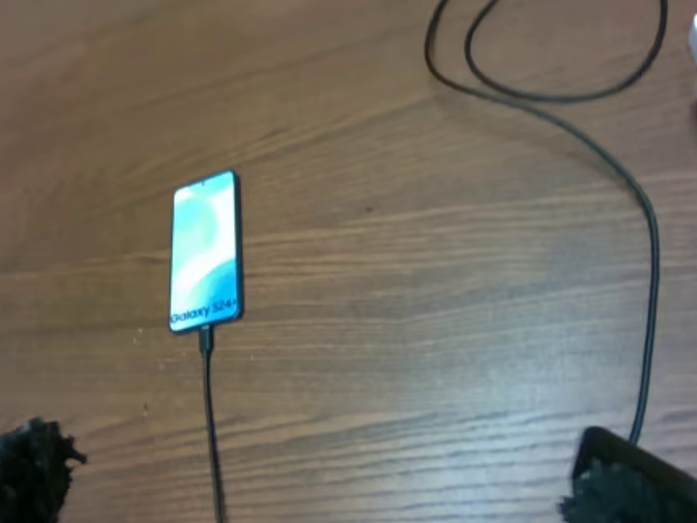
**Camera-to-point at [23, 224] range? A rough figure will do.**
About 624 mm.

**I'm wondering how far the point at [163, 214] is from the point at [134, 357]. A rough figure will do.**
About 152 mm.

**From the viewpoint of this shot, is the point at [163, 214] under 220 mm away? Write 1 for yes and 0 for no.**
0

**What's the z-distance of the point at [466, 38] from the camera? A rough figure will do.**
About 498 mm.

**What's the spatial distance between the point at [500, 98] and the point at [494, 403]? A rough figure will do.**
About 257 mm.

